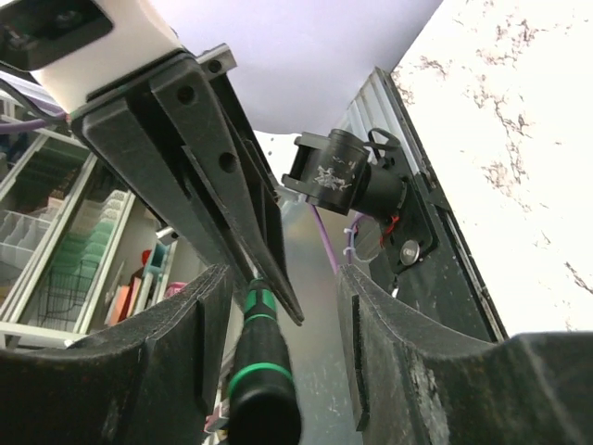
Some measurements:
camera depth of the surface at (227, 35):
594 mm.
far object the surface at (521, 43) vs the surface at (3, 333):
The surface at (3, 333).
depth of the surface at (170, 260):
3312 mm.
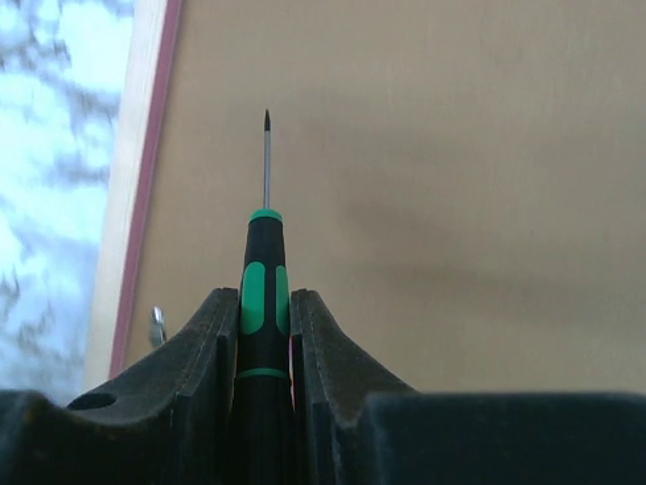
camera depth of the surface at (136, 75):
213 mm.
far object the surface at (180, 419) vs the surface at (38, 57):
The surface at (38, 57).
depth of the surface at (105, 164):
248 mm.
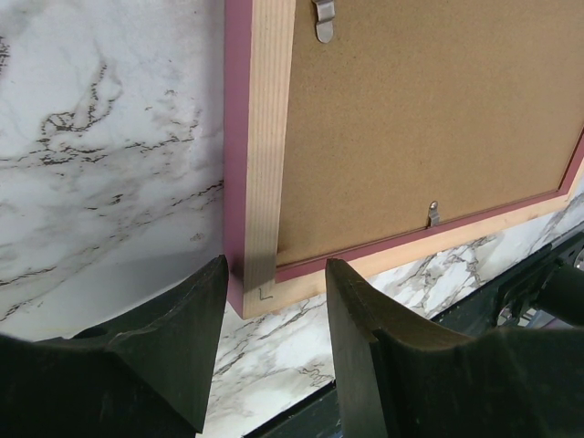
camera depth of the surface at (275, 328):
199 mm.
far object the surface at (89, 259) vs the surface at (415, 228):
The surface at (415, 228).
depth of the surface at (3, 321):
119 mm.
